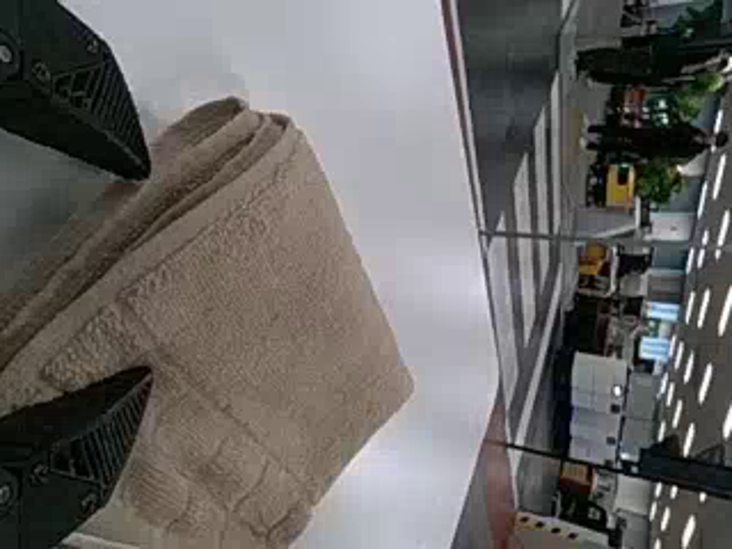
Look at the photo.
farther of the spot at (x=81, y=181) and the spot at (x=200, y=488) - the spot at (x=200, y=488)
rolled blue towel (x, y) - no rolled blue towel in this image
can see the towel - Y
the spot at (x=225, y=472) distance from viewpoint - 20.9 cm
